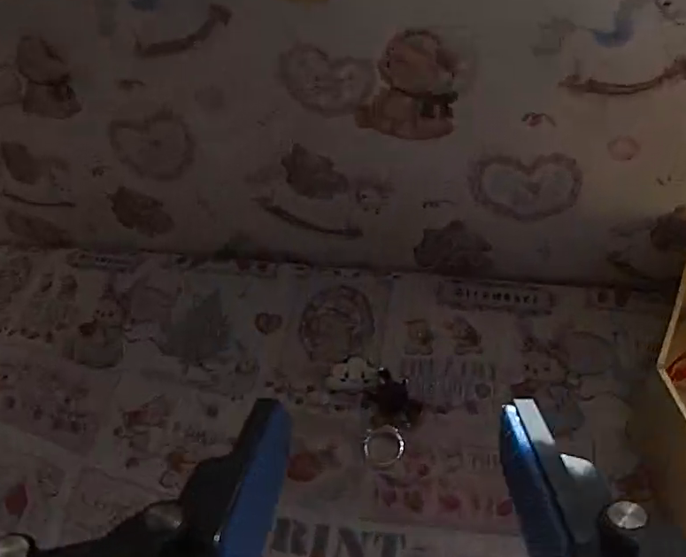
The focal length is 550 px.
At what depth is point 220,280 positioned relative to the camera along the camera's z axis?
0.22 m

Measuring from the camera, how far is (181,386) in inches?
7.53

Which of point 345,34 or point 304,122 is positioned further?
point 304,122

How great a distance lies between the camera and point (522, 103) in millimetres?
142

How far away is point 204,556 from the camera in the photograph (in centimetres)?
7.3

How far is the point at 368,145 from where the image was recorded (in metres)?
0.17

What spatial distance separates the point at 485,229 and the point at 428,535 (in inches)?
4.10

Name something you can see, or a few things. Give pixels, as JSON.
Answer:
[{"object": "silver ring", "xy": [384, 444]}]

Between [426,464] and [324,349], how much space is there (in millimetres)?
57

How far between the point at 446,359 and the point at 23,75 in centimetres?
18.5

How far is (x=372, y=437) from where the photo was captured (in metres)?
0.17

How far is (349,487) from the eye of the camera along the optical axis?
0.16m

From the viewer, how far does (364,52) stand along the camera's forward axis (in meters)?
0.14

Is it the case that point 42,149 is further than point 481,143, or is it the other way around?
point 42,149

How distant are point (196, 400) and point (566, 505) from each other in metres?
0.14

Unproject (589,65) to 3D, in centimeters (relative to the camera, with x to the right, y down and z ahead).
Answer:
(6.6, -5.8, 12.8)

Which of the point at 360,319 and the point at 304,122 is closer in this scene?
the point at 304,122

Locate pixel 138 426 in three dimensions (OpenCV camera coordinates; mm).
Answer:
(-75, 53, 182)
